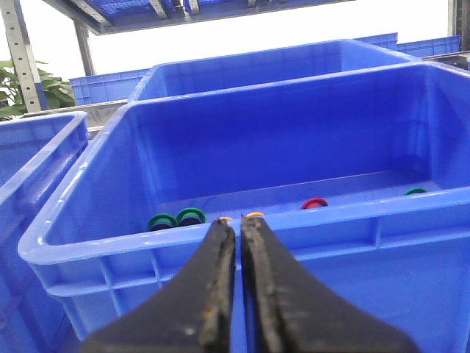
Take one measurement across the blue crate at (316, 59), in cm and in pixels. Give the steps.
Physical size ≈ 42.9 cm
Edge pixels: (139, 84), (387, 49)
Size in pixels = sqrt((387 - 139)^2 + (84 - 49)^2) = 250 px
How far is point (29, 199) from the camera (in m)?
0.312
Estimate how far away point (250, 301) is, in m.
0.093
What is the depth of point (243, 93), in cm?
48.8
